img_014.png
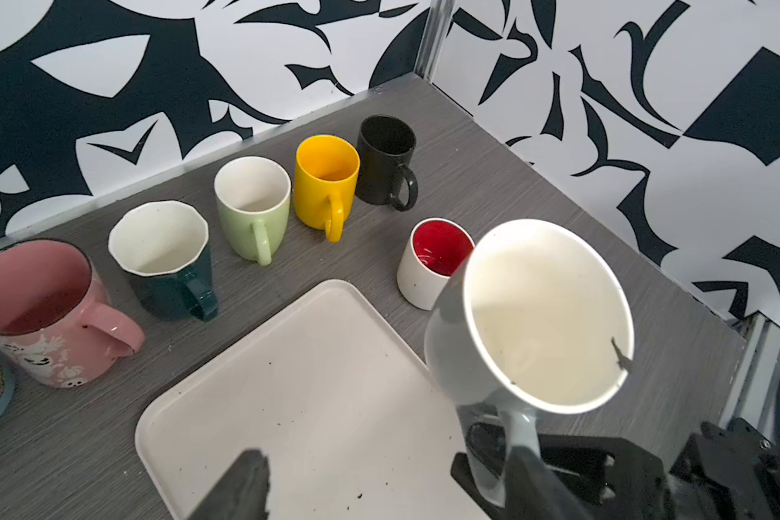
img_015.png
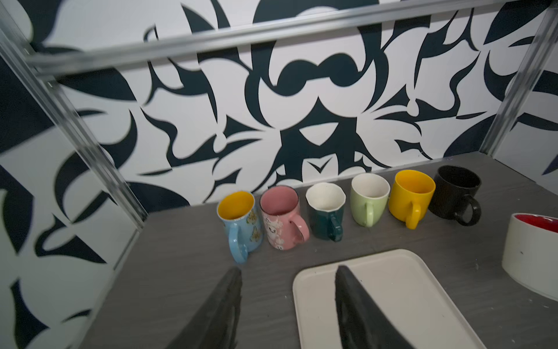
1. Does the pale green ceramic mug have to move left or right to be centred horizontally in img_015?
left
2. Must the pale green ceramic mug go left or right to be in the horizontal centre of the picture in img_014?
right
